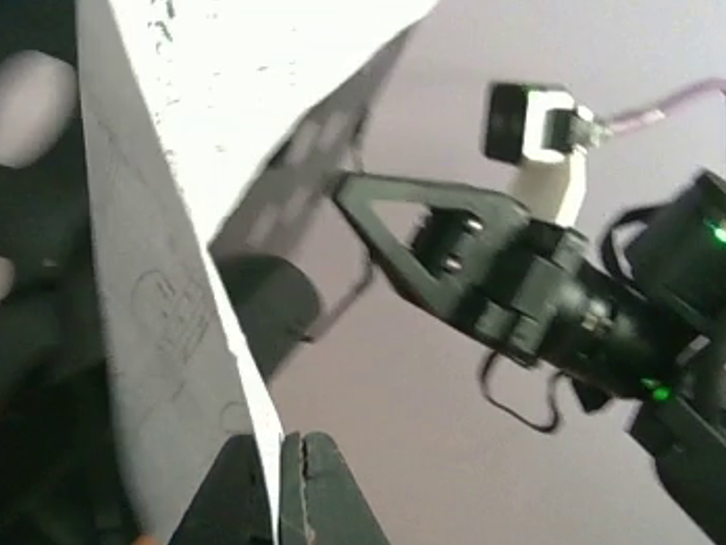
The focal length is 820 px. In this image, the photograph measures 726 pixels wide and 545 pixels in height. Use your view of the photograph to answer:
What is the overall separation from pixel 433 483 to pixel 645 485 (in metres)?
0.211

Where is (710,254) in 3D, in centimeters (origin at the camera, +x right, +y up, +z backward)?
(15.3, 0.9, -38.3)

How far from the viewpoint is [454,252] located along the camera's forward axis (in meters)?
0.388

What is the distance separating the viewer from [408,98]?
83.1 centimetres

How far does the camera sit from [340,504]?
7.6cm

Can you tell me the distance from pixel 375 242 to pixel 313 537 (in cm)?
31.8

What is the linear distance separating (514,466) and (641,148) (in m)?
0.336

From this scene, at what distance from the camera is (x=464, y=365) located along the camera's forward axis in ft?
2.830

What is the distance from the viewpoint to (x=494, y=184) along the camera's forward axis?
2.620 feet

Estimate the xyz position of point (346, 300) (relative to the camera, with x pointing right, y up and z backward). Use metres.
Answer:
(-0.021, -0.030, -0.917)

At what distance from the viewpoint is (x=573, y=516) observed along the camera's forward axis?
83.4 cm

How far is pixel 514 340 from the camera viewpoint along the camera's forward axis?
1.269ft

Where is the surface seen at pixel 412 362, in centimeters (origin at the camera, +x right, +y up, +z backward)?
(5.0, -9.4, -89.1)

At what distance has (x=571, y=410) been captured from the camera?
32.22 inches

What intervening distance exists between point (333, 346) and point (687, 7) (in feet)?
1.613

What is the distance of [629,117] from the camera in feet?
2.415
